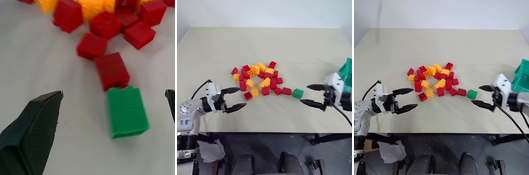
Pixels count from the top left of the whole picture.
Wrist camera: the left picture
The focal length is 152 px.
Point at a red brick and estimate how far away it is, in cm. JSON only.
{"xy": [111, 71], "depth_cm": 17.1}
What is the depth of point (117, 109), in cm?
13.8
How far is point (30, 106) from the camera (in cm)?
7.0
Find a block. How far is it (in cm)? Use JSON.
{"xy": [127, 112], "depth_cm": 13.7}
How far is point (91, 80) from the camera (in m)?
0.180
